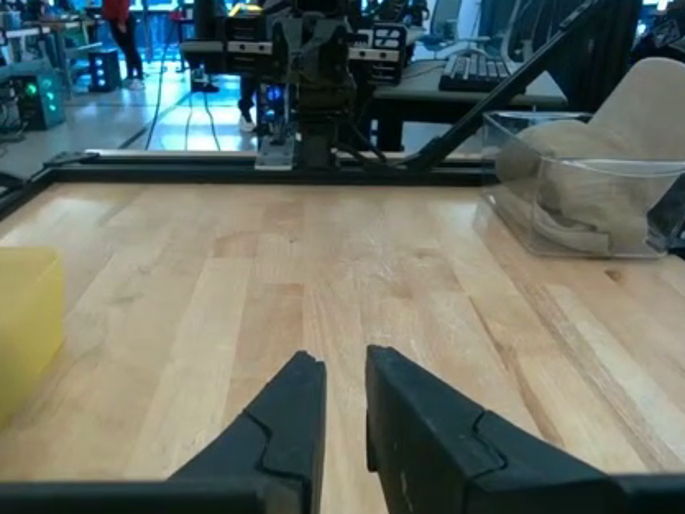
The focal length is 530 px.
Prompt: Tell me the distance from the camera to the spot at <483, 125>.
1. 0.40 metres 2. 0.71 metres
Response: 2.

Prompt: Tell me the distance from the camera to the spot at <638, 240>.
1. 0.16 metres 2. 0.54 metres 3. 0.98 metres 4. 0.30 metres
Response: 2.

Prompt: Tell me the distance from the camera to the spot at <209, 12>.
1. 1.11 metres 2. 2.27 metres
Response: 1.

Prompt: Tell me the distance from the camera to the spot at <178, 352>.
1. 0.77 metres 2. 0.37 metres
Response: 2.

